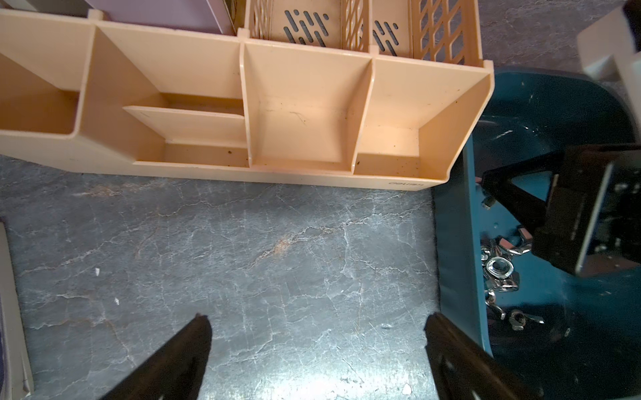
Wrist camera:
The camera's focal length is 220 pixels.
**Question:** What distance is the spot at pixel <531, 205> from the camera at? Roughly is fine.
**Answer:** 18 centimetres, roughly.

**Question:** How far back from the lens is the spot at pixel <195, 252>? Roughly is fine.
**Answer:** Looks like 20 centimetres.

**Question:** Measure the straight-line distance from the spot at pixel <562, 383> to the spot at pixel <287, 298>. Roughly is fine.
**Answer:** Straight line: 27 centimetres.

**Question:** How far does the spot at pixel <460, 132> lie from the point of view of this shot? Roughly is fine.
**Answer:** 18 centimetres from the camera.

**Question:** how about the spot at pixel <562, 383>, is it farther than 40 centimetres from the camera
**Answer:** nope

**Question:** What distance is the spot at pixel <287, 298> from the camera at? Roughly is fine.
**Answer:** That's 21 centimetres.

